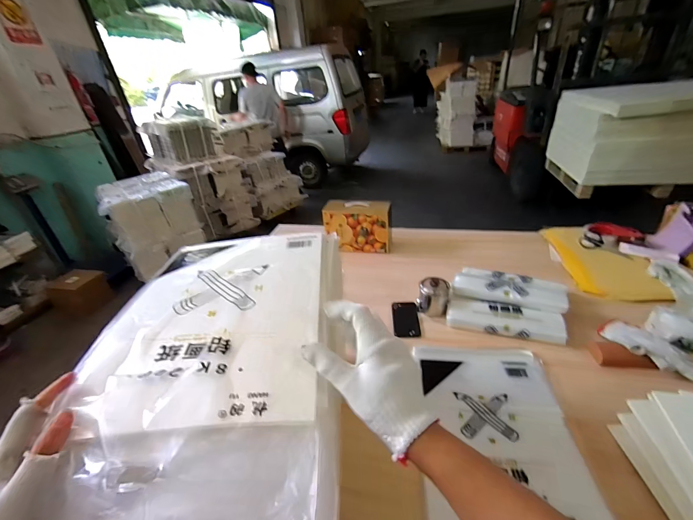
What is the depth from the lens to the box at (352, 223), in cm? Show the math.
Edges: (323, 225), (391, 225)
True size parallel to the image plane ≈ 28.0 cm
Size in the image = 391 − 323 = 68 px
Focal length ≈ 310 px
Depth = focal length × true size / size in the image = 310 × 28.0 / 68 = 127.6 cm
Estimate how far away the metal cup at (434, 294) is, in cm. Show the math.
Edges: (433, 276), (433, 317)
True size parallel to the image plane ≈ 12.6 cm
Size in the image = 317 − 276 = 41 px
Depth = focal length × true size / size in the image = 310 × 12.6 / 41 = 95.3 cm
